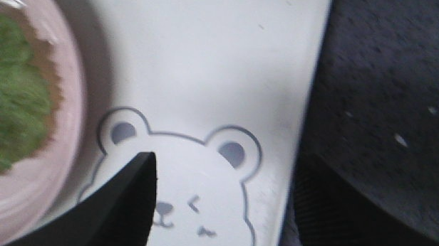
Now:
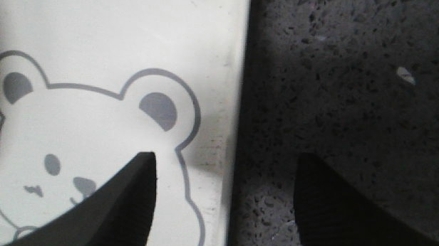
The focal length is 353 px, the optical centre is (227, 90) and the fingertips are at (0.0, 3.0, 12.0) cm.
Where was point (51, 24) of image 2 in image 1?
[160, 91]
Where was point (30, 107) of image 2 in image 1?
[130, 148]
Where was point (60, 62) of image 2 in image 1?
[162, 117]
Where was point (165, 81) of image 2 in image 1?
[240, 134]
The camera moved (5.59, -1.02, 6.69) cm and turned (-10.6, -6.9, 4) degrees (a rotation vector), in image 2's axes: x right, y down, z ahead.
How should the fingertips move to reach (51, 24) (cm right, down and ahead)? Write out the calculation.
Match in image 1: (160, 91)
Lens distortion: small
With the camera's turn undone = (160, 91) rotated by (10.6, 6.9, -4) degrees = (201, 29)
Disparity in x = 201 - 51 = 150 px
Pixels from centre = 201 - 227 = -26 px
Depth = (focal length × move right - pixels from centre × move ahead) / disparity = (353 × 5.59 - (-26) × 6.69) / 150 = (1973.27 - (-173.94)) / 150 = 2147.21 / 150 = 14.3 cm
Right of the camera = (x - centre x) × depth / focal length = (51 - 227) × 14.3 / 353 = -7.1 cm
Down from the camera = (y - centre y) × depth / focal length = (24 - 90) × 14.3 / 353 = -2.7 cm
Offset = (right, down, depth) - fingertips = (-7.1, -2.7, 14.3) - (0.0, 3.0, 12.0) = (-7.1, -5.7, 2.3) cm
Between the fingers? no
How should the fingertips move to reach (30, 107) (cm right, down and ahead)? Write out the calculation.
Match in image 1: (130, 148)
Lens distortion: small
With the camera's turn undone = (130, 148) rotated by (10.6, 6.9, -4) degrees = (177, 86)
Disparity in x = 177 - 30 = 147 px
Pixels from centre = 177 - 227 = -50 px
Depth = (focal length × move right - pixels from centre × move ahead) / disparity = (353 × 5.59 - (-50) × 6.69) / 147 = (1973.27 - (-334.5)) / 147 = 2307.77 / 147 = 15.7 cm
Right of the camera = (x - centre x) × depth / focal length = (30 - 227) × 15.7 / 353 = -8.8 cm
Down from the camera = (y - centre y) × depth / focal length = (107 - 90) × 15.7 / 353 = 0.8 cm
Offset = (right, down, depth) - fingertips = (-8.8, 0.8, 15.7) - (0.0, 3.0, 12.0) = (-8.8, -2.2, 3.7) cm
Between the fingers? no
